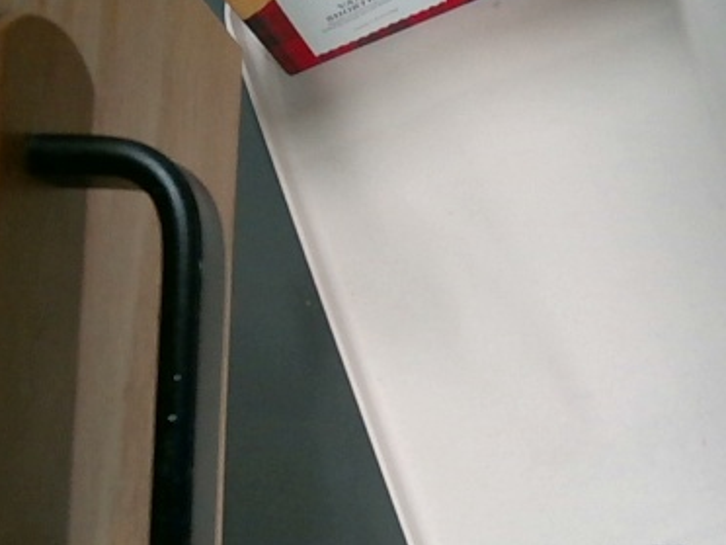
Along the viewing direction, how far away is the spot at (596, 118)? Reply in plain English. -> In this image, the depth of the spot at (596, 118) is roughly 37.7 centimetres.
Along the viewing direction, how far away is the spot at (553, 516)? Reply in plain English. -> In this image, the depth of the spot at (553, 516) is roughly 36.2 centimetres.
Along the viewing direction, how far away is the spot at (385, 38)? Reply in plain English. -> In this image, the depth of the spot at (385, 38) is roughly 40.2 centimetres.
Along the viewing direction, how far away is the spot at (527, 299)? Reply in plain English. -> In this image, the depth of the spot at (527, 299) is roughly 37.5 centimetres.
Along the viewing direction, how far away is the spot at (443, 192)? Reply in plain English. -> In this image, the depth of the spot at (443, 192) is roughly 38.9 centimetres.
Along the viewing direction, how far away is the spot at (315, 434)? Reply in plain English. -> In this image, the depth of the spot at (315, 434) is roughly 39.2 centimetres.
